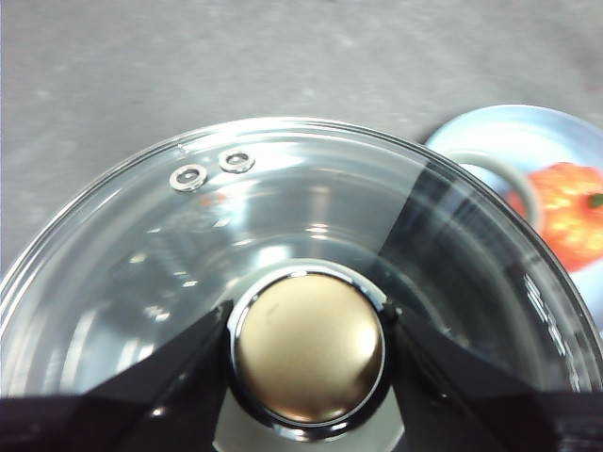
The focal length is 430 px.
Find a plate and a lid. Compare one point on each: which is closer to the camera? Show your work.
Plate: at (530, 137), depth ≈ 39.4 cm
Lid: at (224, 209), depth ≈ 19.9 cm
Comparison: 19.9 < 39.4
Closer to the camera: lid
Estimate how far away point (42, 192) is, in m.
0.359
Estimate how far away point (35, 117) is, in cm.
39.0
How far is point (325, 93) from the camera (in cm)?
41.1
